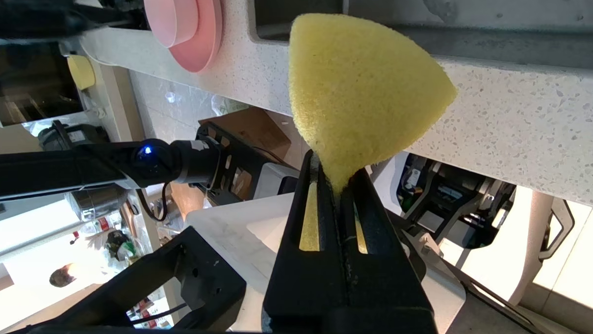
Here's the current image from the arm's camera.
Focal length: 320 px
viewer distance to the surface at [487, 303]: 35.1 cm
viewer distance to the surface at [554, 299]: 104.5 cm
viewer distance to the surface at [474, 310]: 35.3 cm
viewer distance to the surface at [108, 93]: 109.3 cm
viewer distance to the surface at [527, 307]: 110.8 cm
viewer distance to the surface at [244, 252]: 29.7 cm
